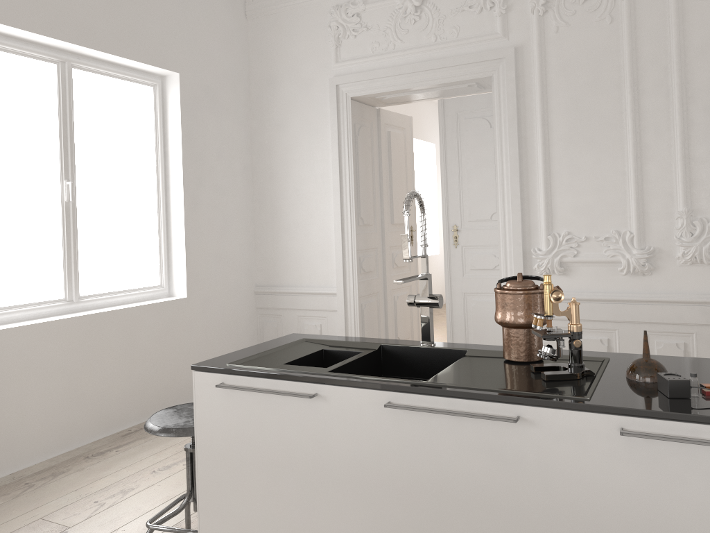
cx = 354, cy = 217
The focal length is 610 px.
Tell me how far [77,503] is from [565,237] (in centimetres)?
340

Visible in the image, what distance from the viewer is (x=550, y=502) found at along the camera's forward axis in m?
1.55

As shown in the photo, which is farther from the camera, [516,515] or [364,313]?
[364,313]

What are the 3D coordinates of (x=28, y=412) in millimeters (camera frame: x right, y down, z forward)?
(-1935, 1156, 3635)

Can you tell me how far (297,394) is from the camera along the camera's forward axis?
1.86m

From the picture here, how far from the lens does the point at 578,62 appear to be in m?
4.28

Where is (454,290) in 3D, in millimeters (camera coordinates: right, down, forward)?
(862, 632, 5311)

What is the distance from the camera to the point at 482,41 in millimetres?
4588

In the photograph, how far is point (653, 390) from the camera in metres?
1.60

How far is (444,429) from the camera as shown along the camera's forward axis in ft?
5.50

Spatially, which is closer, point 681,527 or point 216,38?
point 681,527

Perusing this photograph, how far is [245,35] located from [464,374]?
453 cm

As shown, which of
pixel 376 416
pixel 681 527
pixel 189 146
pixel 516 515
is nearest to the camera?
pixel 681 527

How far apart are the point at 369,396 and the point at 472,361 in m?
0.43

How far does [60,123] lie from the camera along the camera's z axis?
4099 millimetres

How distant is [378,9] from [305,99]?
0.98 m

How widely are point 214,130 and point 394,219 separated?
1.82m

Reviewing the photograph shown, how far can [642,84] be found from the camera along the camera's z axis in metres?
4.09

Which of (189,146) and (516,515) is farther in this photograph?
(189,146)

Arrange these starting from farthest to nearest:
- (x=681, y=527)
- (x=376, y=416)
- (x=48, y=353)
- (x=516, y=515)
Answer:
(x=48, y=353)
(x=376, y=416)
(x=516, y=515)
(x=681, y=527)

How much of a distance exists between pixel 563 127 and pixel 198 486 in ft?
11.1

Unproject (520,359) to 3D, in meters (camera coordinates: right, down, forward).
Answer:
(0.53, 0.45, 1.97)

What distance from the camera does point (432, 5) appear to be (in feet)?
15.7
